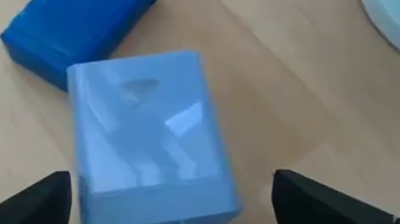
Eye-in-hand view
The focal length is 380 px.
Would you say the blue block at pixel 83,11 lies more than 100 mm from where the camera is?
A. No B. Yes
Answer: B.
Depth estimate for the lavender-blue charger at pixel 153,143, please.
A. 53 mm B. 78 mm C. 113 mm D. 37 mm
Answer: C.
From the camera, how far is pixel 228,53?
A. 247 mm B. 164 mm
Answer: B.
